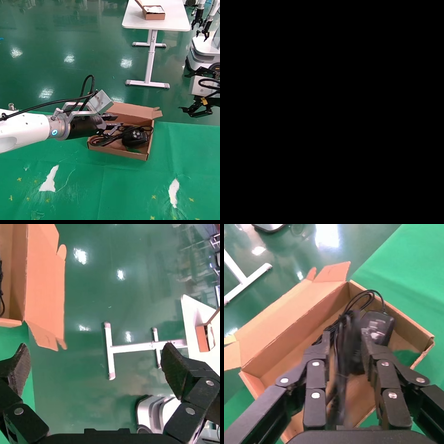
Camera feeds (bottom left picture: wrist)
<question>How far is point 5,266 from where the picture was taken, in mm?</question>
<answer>394 mm.</answer>
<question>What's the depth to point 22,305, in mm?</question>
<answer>381 mm.</answer>
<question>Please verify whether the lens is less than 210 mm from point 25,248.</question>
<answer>No.</answer>
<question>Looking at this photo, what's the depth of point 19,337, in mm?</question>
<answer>397 mm.</answer>
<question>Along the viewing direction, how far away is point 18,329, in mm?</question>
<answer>399 mm.</answer>
